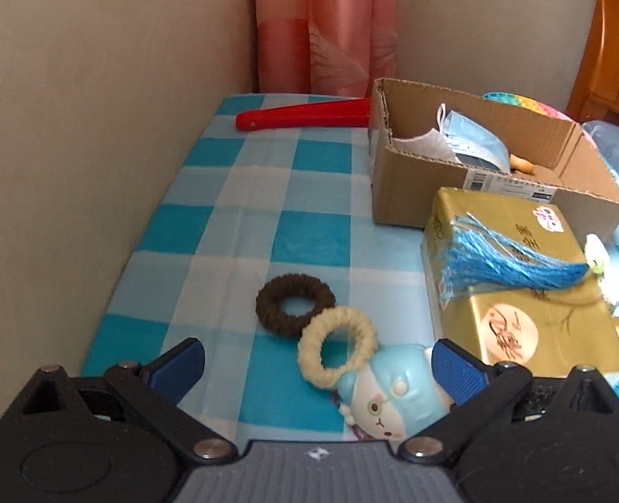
<question>Distance from the red folded fan at (x=303, y=119) to the blue-and-white squishy toy at (x=387, y=399)?</question>
<answer>12.5 in</answer>
<question>How far does the camera sit from the gold box at (x=555, y=331)?</question>
<answer>5.4 in</answer>
<question>Is the camera closer to the blue-and-white squishy toy at (x=387, y=399) than to the spot at pixel (x=558, y=253)? (yes/no)</question>
<answer>yes</answer>
<question>Pick the nearer of the red folded fan at (x=303, y=119) and the blue tassel at (x=506, y=261).</question>
<answer>the blue tassel</answer>
<question>How far is the cardboard box at (x=482, y=174) from where the picture was taken?</question>
<answer>8.7 in</answer>
<question>Find the distance between the gold box at (x=555, y=331) and the blue tassel at (x=506, y=261).</question>
<answer>1.7 in</answer>
<question>Now determine: the spot at pixel (x=49, y=36) or the spot at pixel (x=55, y=344), which is farther from the camera?</question>
<answer>the spot at pixel (x=55, y=344)</answer>
